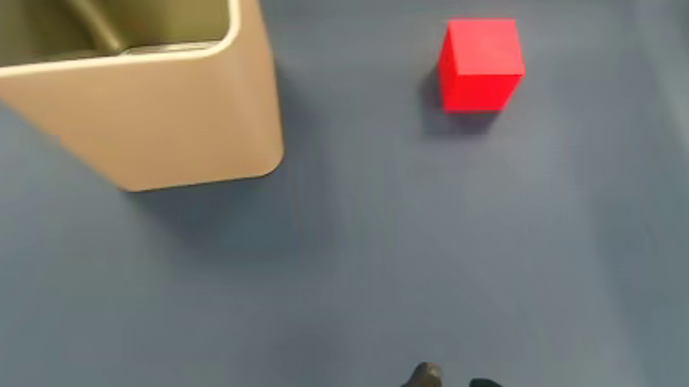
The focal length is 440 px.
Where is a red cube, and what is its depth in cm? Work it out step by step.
Location: (482, 61)
Edges: (482, 20), (482, 110)
Size in the image = 110 - 20 = 90 px
Physical size: about 5.0 cm
Depth = focal length * physical size / size in the image = 440 * 5.0 / 90 = 24.4 cm
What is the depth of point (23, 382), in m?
0.207
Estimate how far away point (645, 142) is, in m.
0.268
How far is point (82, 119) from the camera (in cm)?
17.0
